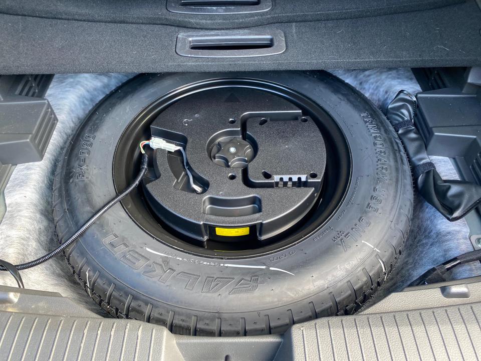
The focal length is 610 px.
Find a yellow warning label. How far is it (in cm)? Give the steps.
Position in the image: (232, 231)
Opposite edges: (215, 231), (248, 231)
Apparent size = 248 - 215 = 33 px
Actual size ≈ 6.2 cm
Depth = focal length · actual size / apparent size = 610 · 6.2 / 33 = 114.6 cm
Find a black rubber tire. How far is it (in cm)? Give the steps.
Position in the image: (208, 282)
Opposite edges: (58, 234), (409, 219)
Apparent size = √((409 - 58)² + (234 - 219)²) = 351 px
Actual size ≈ 63.3 cm
Depth = focal length · actual size / apparent size = 610 · 63.3 / 351 = 110.0 cm
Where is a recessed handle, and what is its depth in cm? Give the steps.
Position in the image: (230, 44)
Opposite edges: (176, 45), (284, 42)
Apparent size = √((284 - 176)² + (45 - 42)²) = 108 px
Actual size ≈ 22.7 cm
Depth = focal length · actual size / apparent size = 610 · 22.7 / 108 = 128.2 cm
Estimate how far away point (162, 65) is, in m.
1.227
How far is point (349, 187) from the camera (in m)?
1.172
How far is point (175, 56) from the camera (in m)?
1.241
